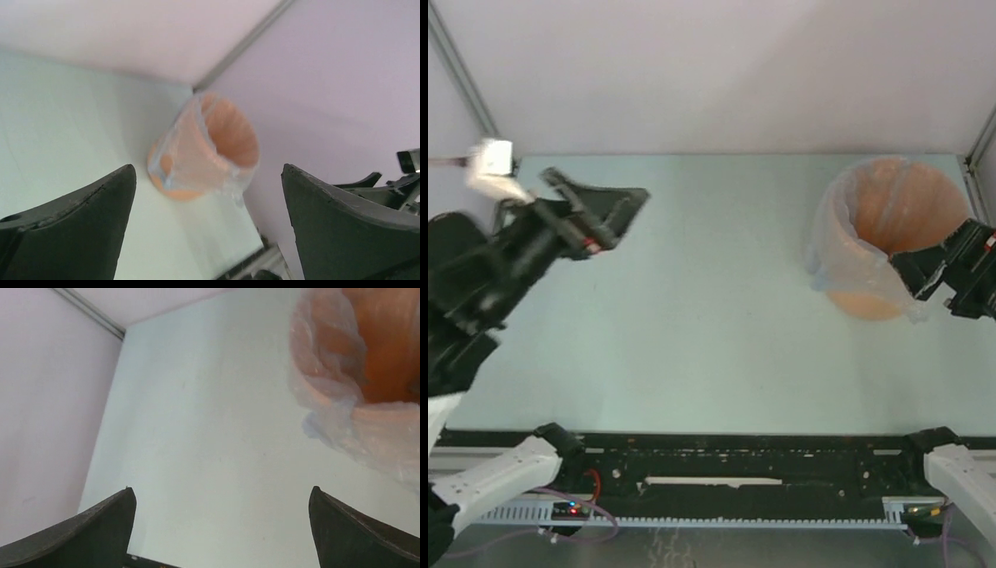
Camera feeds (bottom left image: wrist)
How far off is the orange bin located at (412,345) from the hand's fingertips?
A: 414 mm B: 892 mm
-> A: 414 mm
